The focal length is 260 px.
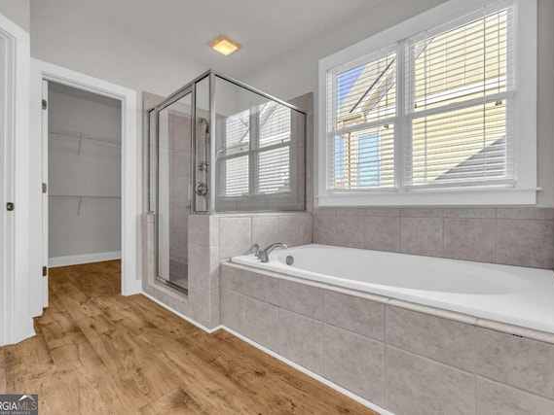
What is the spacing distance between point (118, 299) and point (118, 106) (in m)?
3.27

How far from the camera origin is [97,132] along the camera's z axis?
419 cm

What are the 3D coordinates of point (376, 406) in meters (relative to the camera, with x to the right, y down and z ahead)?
(0.42, 0.84, 1.08)

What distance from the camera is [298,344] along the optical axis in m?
1.37

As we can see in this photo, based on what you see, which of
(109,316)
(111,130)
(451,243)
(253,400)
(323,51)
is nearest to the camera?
(253,400)

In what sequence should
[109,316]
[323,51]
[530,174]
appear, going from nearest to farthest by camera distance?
[530,174] < [109,316] < [323,51]

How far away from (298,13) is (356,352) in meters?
2.64

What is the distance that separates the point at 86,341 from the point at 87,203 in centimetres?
316

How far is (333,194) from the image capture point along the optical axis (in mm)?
2423

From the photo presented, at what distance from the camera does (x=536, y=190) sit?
146 centimetres

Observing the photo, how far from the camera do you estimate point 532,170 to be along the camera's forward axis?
1.48 metres

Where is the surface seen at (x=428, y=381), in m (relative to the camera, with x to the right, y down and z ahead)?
(0.56, 0.64, 0.93)

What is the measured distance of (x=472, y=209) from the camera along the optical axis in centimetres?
169

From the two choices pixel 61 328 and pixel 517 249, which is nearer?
pixel 517 249

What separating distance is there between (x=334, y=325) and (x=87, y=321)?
1.87 m

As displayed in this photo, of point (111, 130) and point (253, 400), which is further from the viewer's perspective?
point (111, 130)

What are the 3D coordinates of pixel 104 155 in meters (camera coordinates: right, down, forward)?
(-2.75, -0.83, 4.30)

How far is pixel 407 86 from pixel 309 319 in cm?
186

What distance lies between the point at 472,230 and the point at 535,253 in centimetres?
32

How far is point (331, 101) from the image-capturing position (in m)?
2.48

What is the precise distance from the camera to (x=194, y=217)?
1989 mm

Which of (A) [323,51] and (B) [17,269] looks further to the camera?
(A) [323,51]

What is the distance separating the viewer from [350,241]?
2.33 meters
